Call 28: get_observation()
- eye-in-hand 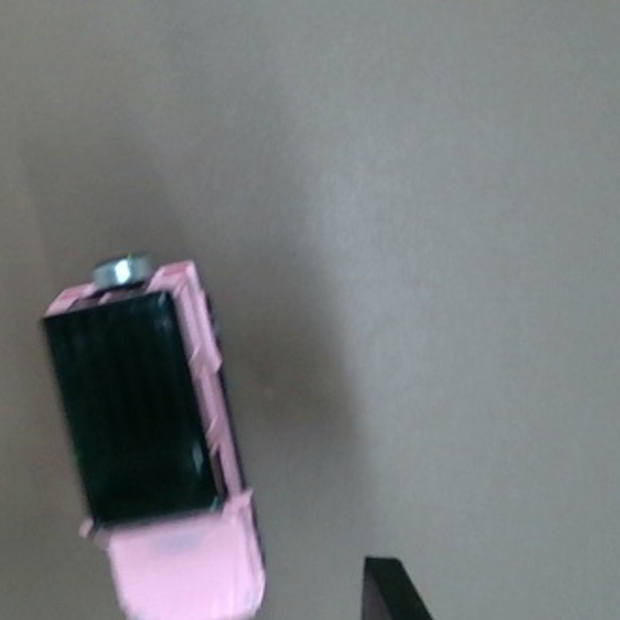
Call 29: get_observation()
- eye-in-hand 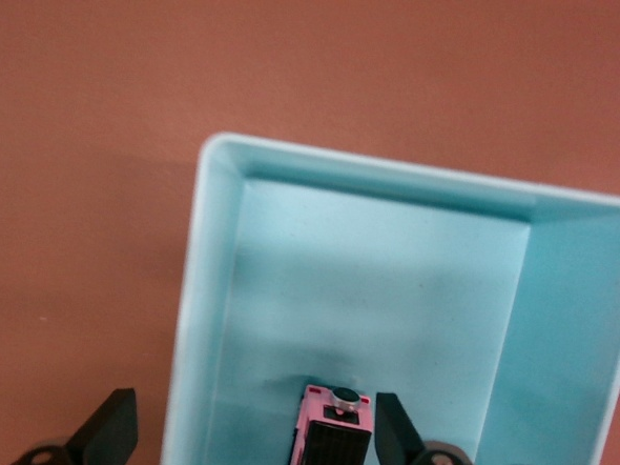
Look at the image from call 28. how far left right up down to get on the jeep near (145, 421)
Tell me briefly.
The move is 0.5 cm left and 2.5 cm up.
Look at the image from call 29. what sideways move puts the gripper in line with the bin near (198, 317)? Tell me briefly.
Should be 4.0 cm left.
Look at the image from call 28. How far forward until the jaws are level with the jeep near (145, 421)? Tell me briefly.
3.6 cm ahead.
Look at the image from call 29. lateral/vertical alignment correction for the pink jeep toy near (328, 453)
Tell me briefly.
4.0 cm right and 8.6 cm down, then it's aligned.
